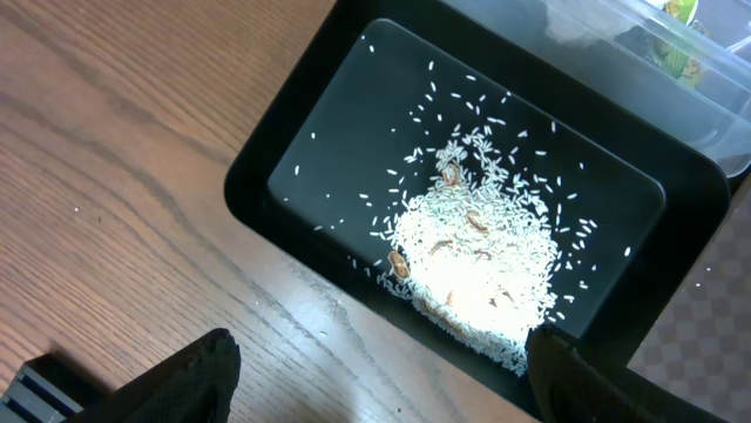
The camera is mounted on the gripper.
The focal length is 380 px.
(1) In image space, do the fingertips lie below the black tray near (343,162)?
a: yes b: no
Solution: a
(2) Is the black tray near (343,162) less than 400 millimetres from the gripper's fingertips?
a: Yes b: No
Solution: a
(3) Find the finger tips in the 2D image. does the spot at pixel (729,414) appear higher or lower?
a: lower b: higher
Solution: a
